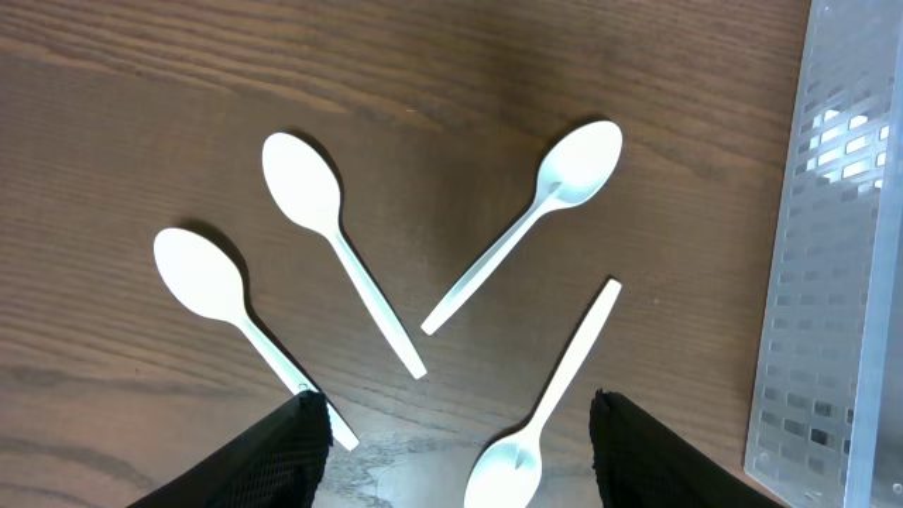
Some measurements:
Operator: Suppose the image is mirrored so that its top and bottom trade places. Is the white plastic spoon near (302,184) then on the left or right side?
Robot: left
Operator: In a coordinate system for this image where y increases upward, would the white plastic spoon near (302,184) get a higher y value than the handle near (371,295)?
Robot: yes
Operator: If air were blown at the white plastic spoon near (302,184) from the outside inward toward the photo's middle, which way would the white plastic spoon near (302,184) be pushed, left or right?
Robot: right
